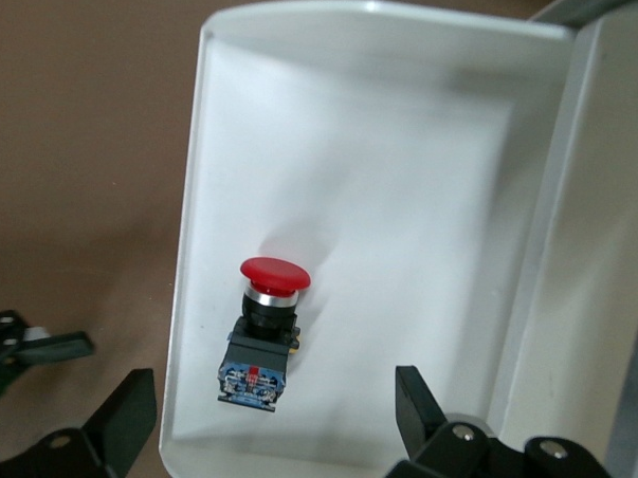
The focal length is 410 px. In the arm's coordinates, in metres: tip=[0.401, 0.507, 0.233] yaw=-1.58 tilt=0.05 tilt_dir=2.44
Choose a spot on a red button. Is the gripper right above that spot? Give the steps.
Red button: at (276, 277)
Where the gripper would land: (283, 322)
Gap right in the image ~ -0.002 m
Gap up in the image ~ 0.026 m
Image right, in the arm's axes = (cos(yaw), sin(yaw)) = (cos(-1.58), sin(-1.58)) = (-0.009, -1.000)
Image up, in the arm's axes = (-sin(yaw), cos(yaw)) = (1.000, -0.009)
Move = gap right * image right + gap up * image up = -0.002 * (-0.009, -1.000) + 0.026 * (1.000, -0.009) = (0.026, 0.002) m
New position = tip + move = (0.401, 0.507) + (0.026, 0.002) = (0.427, 0.509) m
Length of the move = sqrt(0.026**2 + 0.002**2) = 0.026 m
Lined up (within 0.02 m)? 0.026 >= 0.02, so no
